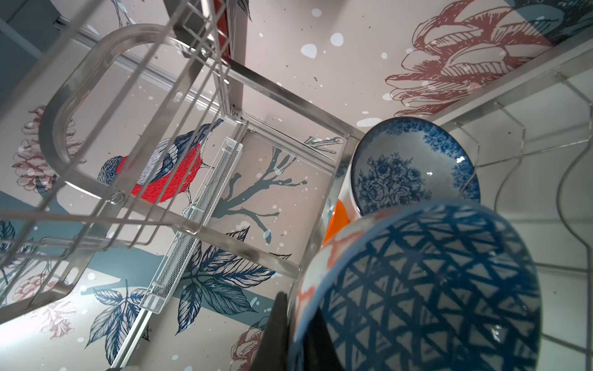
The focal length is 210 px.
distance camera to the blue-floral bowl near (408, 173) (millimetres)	228
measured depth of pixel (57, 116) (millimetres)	179
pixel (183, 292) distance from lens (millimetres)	610
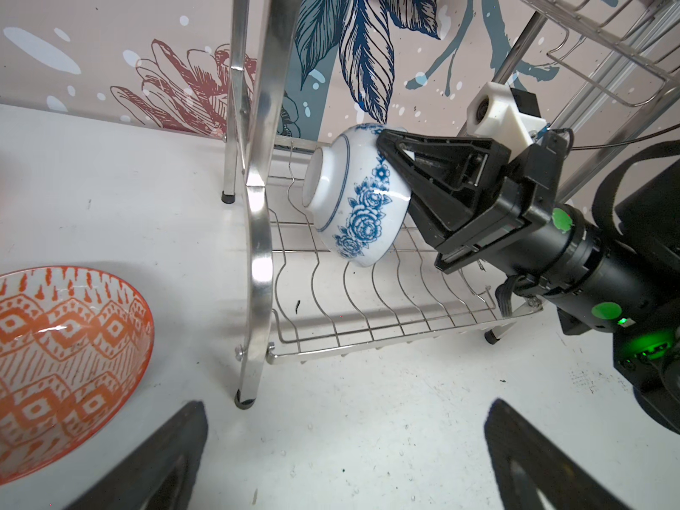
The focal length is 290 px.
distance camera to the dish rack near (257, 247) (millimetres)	151
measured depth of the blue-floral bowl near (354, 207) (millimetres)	202
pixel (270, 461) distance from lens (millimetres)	220
